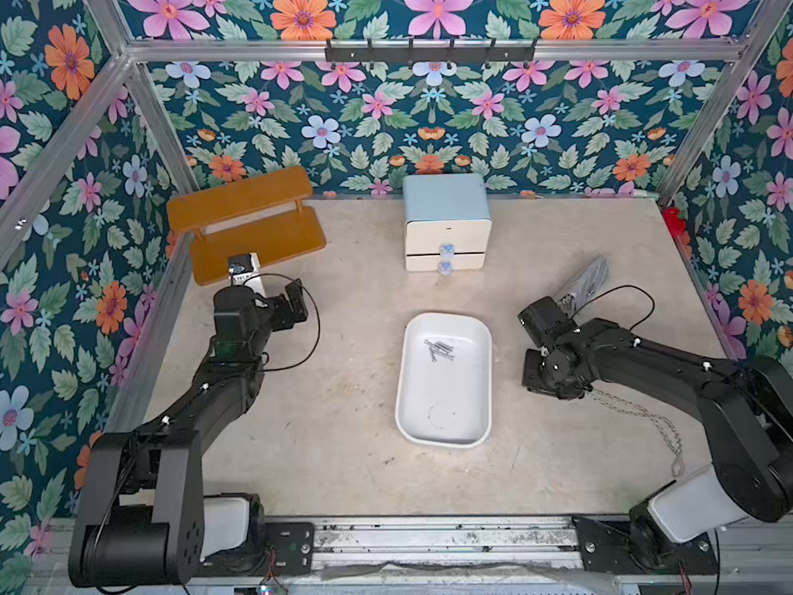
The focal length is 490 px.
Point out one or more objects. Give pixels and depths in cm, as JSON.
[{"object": "orange wooden shelf", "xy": [300, 231], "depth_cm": 116.1}, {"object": "red strawberry toy", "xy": [676, 225], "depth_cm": 118.2}, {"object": "black hook rail", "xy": [370, 53], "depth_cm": 93.3}]
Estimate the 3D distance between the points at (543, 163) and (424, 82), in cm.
36.5
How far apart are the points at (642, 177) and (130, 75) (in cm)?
116.0
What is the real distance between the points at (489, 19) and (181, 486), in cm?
87.0
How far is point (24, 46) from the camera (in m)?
0.73
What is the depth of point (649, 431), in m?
0.87
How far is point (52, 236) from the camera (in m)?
0.80
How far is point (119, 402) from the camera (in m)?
0.95
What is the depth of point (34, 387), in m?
0.76
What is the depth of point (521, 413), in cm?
88.9
